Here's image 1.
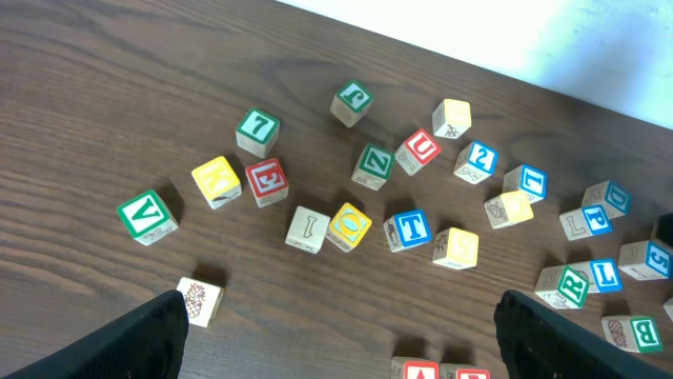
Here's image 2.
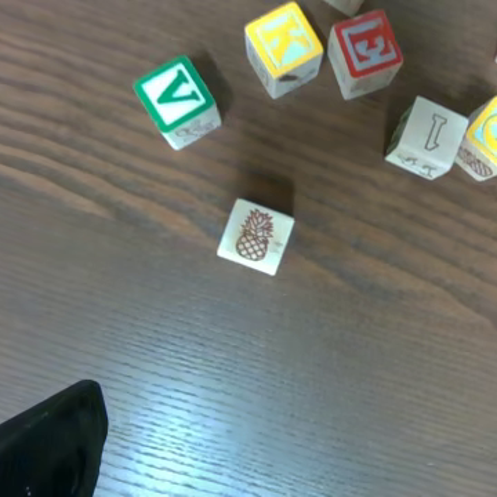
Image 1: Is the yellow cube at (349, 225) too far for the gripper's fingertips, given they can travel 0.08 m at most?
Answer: Yes
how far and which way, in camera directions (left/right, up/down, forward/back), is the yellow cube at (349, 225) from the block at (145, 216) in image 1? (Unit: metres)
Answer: Right: 0.160 m, down: 0.010 m, forward: 0.032 m
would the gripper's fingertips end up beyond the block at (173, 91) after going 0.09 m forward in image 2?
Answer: No
